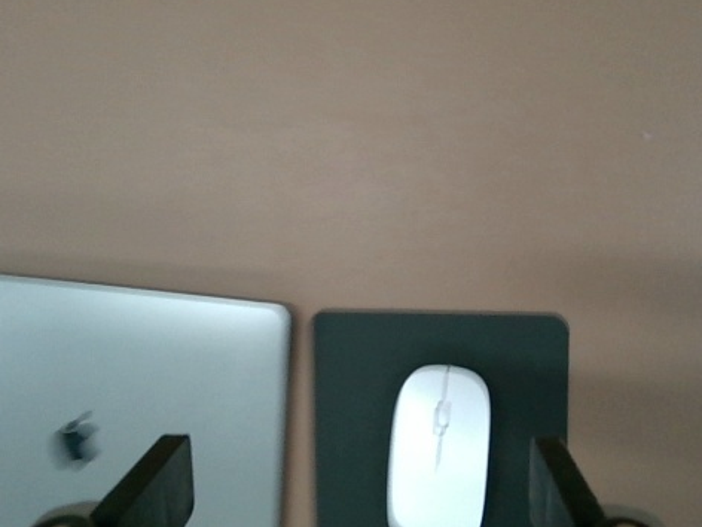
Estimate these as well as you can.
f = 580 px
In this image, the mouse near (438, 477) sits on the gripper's right.
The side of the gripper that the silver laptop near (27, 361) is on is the left.
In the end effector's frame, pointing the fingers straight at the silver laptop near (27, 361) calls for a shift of 253mm left and 39mm down.
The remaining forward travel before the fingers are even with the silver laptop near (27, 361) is 240mm.
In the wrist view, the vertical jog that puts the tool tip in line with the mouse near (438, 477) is 92mm down.
